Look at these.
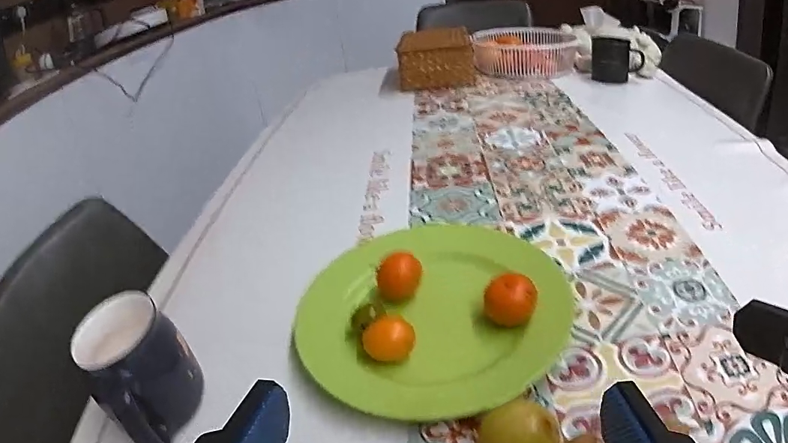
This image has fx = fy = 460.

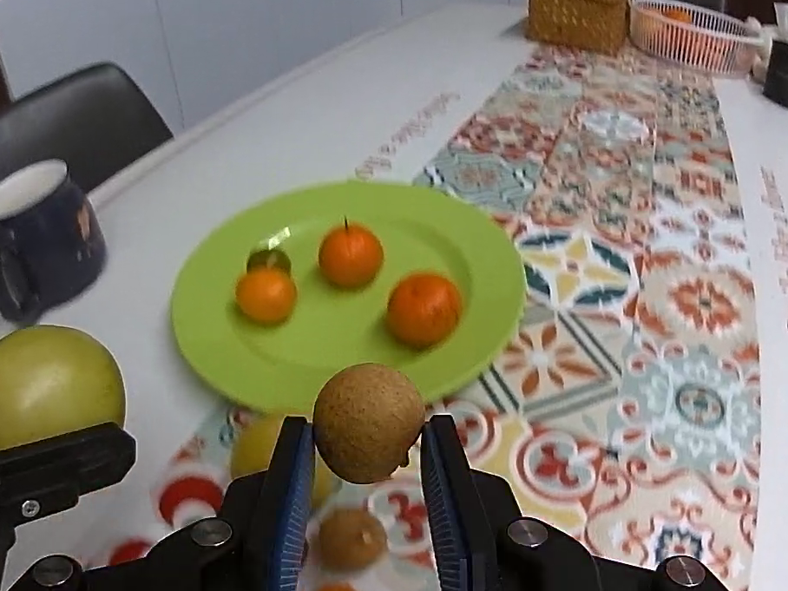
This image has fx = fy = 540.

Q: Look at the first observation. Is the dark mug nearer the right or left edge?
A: Left.
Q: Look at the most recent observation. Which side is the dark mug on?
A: Left.
